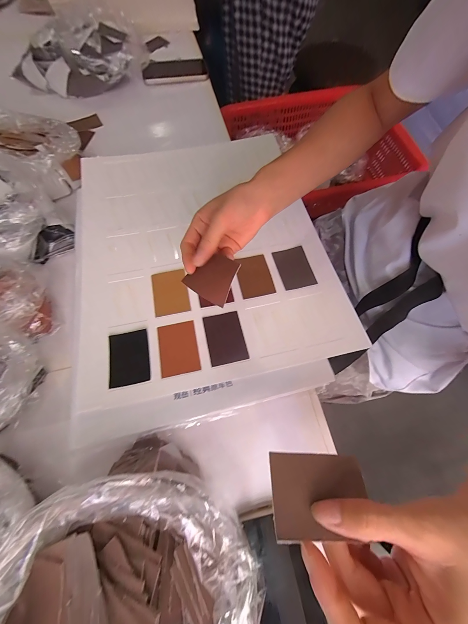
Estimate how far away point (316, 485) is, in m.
0.165
